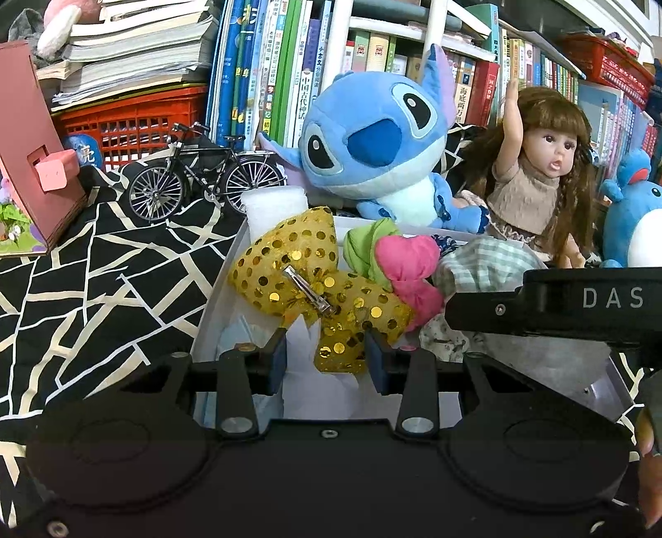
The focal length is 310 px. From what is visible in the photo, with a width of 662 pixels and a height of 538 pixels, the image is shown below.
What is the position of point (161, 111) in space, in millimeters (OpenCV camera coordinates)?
(-186, -166, 277)

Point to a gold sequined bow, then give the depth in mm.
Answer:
(289, 257), 194 mm

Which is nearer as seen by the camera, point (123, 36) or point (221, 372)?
point (221, 372)

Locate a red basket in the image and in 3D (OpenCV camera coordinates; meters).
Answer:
(132, 120), at (-0.233, -0.166, 0.284)

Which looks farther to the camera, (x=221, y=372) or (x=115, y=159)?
(x=115, y=159)

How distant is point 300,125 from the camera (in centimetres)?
35.1

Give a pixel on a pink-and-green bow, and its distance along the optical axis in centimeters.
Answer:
[409,260], 18.2 centimeters

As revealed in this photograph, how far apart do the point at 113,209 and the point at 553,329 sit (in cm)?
41.1

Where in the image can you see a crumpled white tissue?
(304, 355)

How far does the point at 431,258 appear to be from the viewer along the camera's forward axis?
187 millimetres

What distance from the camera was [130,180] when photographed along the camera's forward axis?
273 millimetres

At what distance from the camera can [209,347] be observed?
0.15 m

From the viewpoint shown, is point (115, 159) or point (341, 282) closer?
point (341, 282)

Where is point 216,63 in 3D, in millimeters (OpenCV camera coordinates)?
(-129, -225, 283)

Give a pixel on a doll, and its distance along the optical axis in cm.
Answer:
(542, 182), 29.3 cm

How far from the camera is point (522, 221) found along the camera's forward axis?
12.65 inches

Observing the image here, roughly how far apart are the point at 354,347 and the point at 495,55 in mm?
405

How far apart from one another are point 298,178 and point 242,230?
0.11m

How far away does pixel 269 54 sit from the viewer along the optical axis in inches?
11.37

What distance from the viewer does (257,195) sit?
0.24 meters

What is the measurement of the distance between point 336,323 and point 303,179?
0.20 m

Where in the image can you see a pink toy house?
[29, 157]

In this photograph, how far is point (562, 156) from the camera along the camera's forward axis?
256 millimetres
